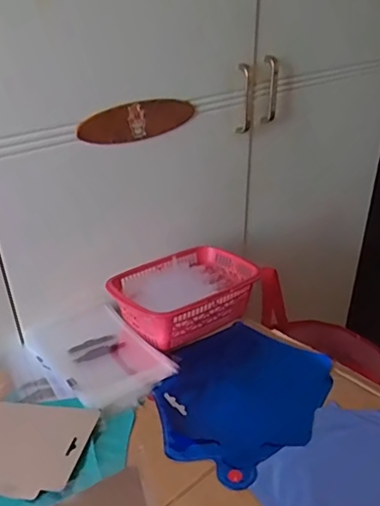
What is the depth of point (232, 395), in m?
0.654
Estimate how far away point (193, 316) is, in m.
0.747
